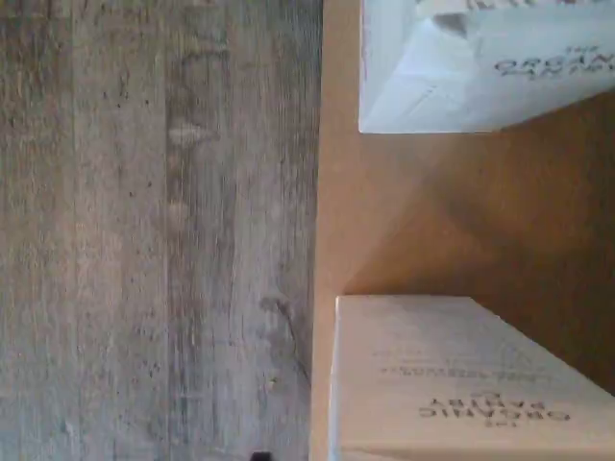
1. How far from the camera would you say the point at 521,221 is?
a. 65.2 centimetres
b. 18.3 centimetres
c. 28.0 centimetres
d. 42.7 centimetres
c. 28.0 centimetres
2. Depth of the point at 363,297 from the viewer?
a. 27.7 centimetres
b. 39.5 centimetres
a. 27.7 centimetres
3. How distant is the point at 521,221 from the point at 363,297?
a. 8.4 centimetres
b. 29.1 centimetres
c. 19.2 centimetres
d. 12.7 centimetres
a. 8.4 centimetres
